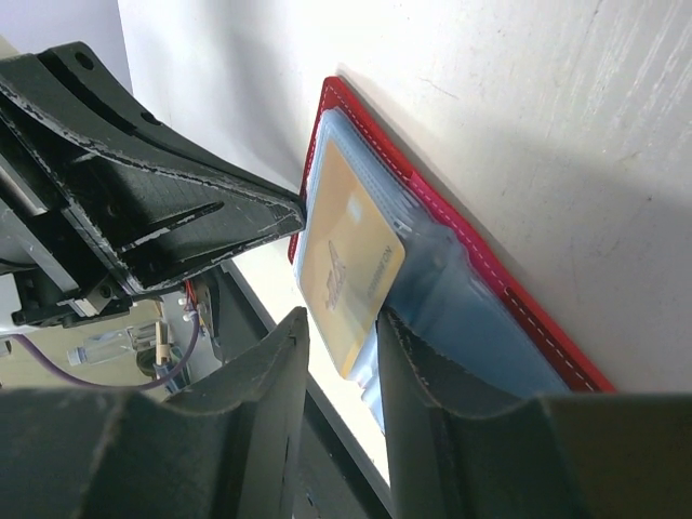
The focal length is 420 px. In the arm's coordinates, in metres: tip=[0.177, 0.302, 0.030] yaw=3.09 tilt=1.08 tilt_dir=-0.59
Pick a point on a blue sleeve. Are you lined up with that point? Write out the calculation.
Blue sleeve: at (454, 314)
Going straight down, the gripper lands at: (364, 308)
Gap right in the picture: about 0.035 m
Gap up in the picture: about 0.013 m
Picture right, in the arm's axes = (cos(yaw), sin(yaw)) = (cos(3.09), sin(3.09)) = (-0.999, 0.052)
Picture up, in the arm's axes = (-sin(yaw), cos(yaw)) = (-0.052, -0.999)
Move = gap right * picture right + gap up * picture up = 0.035 * (-0.999, 0.052) + 0.013 * (-0.052, -0.999) = (-0.036, -0.011) m
Goal = tip + move = (0.177, 0.302) + (-0.036, -0.011) = (0.141, 0.291) m
Length of the move = sqrt((-0.036)^2 + (-0.011)^2) = 0.038 m
Lined up (within 0.02 m)? 0.038 >= 0.02, so no
